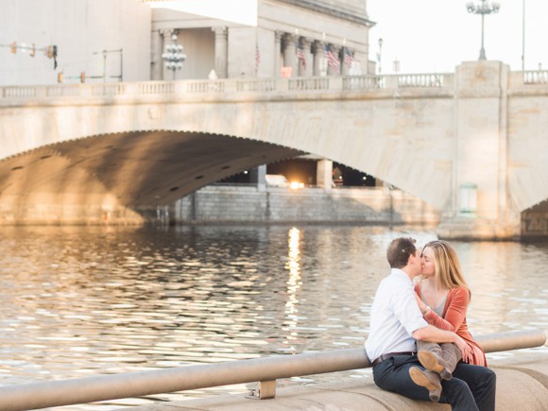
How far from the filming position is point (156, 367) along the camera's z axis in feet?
62.3

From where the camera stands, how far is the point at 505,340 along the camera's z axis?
34.8 feet

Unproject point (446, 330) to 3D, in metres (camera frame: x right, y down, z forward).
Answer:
(1.17, 0.84, 9.65)

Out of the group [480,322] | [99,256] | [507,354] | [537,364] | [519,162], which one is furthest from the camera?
[519,162]

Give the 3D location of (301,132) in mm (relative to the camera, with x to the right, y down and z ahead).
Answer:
(1212, -3164, 61992)

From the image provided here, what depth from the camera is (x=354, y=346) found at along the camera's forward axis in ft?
71.6

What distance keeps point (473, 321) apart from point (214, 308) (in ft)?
17.9

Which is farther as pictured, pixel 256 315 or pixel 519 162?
pixel 519 162

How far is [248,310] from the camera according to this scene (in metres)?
28.1

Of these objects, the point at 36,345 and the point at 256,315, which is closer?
the point at 36,345

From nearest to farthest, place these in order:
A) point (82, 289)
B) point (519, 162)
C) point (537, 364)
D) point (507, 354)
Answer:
point (537, 364), point (507, 354), point (82, 289), point (519, 162)

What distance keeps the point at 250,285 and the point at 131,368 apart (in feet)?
52.8

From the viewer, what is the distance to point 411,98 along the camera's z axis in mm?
59647

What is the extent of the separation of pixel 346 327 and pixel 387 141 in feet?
117

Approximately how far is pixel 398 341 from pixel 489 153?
4875cm

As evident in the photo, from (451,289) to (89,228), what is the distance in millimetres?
67814

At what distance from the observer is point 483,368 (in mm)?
9356

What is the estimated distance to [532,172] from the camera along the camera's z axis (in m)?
57.4

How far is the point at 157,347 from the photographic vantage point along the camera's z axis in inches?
843

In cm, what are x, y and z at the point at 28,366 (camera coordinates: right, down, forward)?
(-327, 214, 1900)

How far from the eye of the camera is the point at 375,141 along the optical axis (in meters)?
60.2

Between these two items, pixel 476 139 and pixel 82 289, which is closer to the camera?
pixel 82 289

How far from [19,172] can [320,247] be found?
22.6 meters
